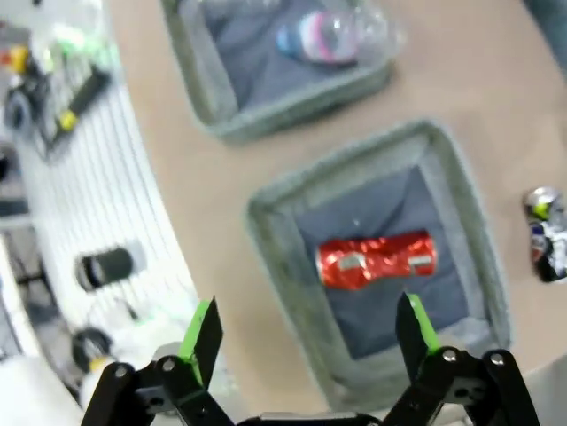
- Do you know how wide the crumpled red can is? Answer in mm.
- The crumpled red can: about 46 mm.
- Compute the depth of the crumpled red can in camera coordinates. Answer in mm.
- About 325 mm.
